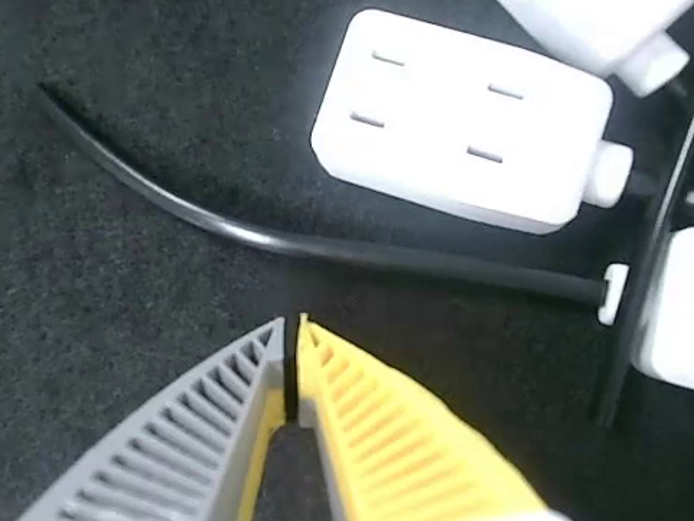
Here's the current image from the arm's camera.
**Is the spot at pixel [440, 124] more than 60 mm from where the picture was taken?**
yes

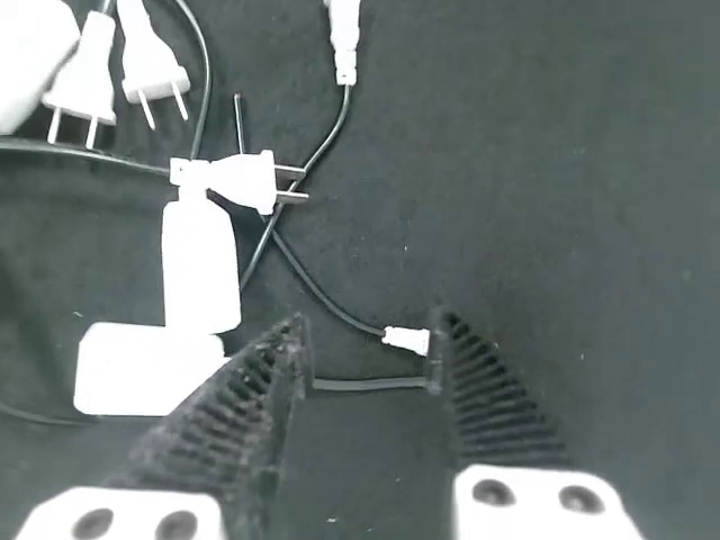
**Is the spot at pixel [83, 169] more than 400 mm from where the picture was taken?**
no

